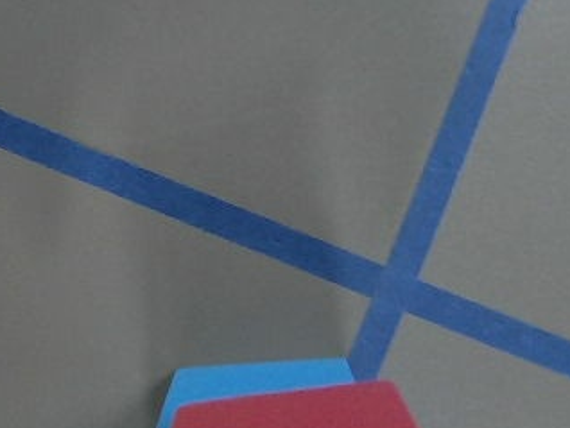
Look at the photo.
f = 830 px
Measured from the camera, the surface at (x=172, y=11) is 23.0 cm away.
The real-world distance between the surface at (x=386, y=153) and the surface at (x=239, y=325) is approximately 6.5 cm.
Of the surface at (x=377, y=396) and the surface at (x=239, y=325), the one sitting further away is the surface at (x=239, y=325).
The range from the camera to the surface at (x=88, y=153) is 23.4 cm.
Relative to the camera, the surface at (x=386, y=153) sits at a depth of 23.7 cm.
